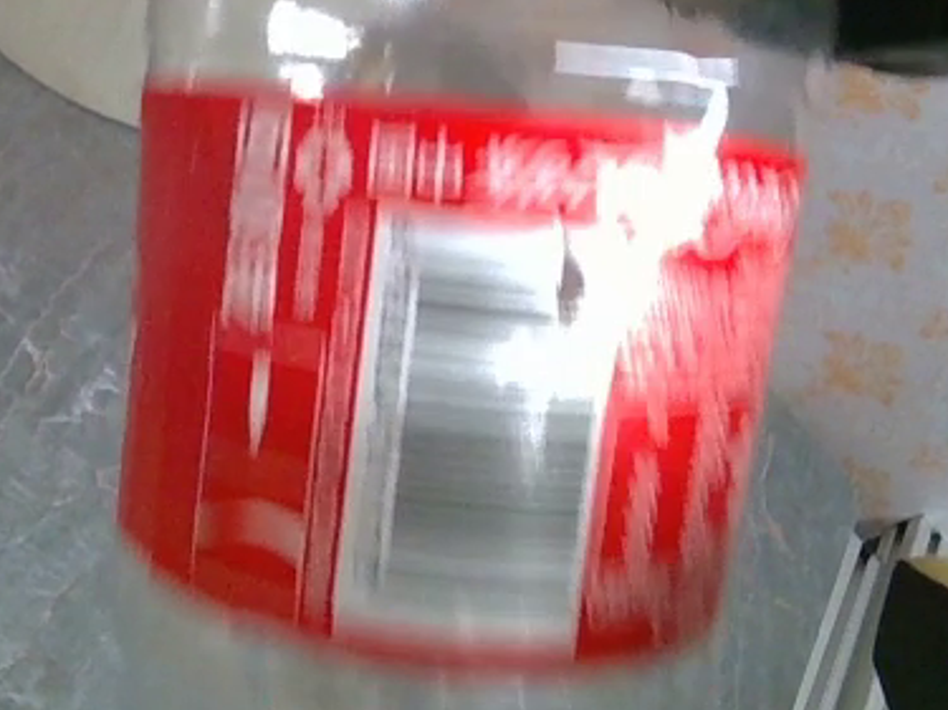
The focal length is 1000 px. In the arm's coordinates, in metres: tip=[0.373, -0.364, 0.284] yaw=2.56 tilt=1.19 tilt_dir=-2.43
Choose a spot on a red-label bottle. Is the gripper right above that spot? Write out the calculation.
Red-label bottle: pixel (461, 392)
Where the gripper would land: (384, 610)
Gap right in the image ≈ -0.008 m (measured parallel to the ground, though from here the point appears right of the landing spot)
Gap up in the image ≈ 0.010 m
Image right, in the arm's axes = (cos(yaw), sin(yaw)) = (cos(2.56), sin(2.56)) = (-0.836, 0.549)
Image up, in the arm's axes = (-sin(yaw), cos(yaw)) = (-0.549, -0.836)
Move = gap right × image right + gap up × image up = -0.008 × (-0.836, 0.549) + 0.010 × (-0.549, -0.836) = (0.001, -0.013) m
Goal = tip + move = (0.373, -0.364) + (0.001, -0.013) = (0.374, -0.377) m
Distance to move = √(0.001² + (-0.013)²) = 0.013 m
Lined up (within 0.02 m)? 0.013 < 0.02, so yes
